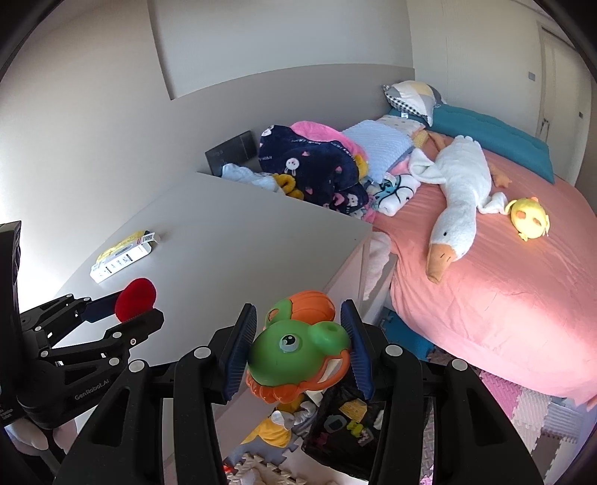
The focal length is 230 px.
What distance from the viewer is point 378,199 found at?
698 millimetres

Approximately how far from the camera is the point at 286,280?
266 millimetres

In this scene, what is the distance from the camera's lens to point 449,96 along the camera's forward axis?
1675 mm

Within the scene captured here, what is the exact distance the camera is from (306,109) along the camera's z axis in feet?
2.576

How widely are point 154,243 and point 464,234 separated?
2.448 ft

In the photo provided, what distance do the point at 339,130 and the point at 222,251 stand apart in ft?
3.215

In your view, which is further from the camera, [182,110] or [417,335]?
[417,335]

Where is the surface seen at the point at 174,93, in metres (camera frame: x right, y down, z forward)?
(-0.307, -0.391, 0.406)

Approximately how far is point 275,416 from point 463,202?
3.204ft

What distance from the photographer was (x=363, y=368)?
7.6 centimetres

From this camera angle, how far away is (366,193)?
0.594 metres

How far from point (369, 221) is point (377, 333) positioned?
0.636 meters

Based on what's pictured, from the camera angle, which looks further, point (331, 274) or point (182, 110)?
point (182, 110)

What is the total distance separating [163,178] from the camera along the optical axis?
492 millimetres

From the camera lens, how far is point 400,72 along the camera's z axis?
1374mm

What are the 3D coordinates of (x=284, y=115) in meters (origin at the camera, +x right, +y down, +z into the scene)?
(-0.048, -0.482, 0.716)

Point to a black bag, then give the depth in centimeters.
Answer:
[346, 421], 65.1 centimeters

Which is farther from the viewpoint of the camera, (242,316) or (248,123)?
(248,123)
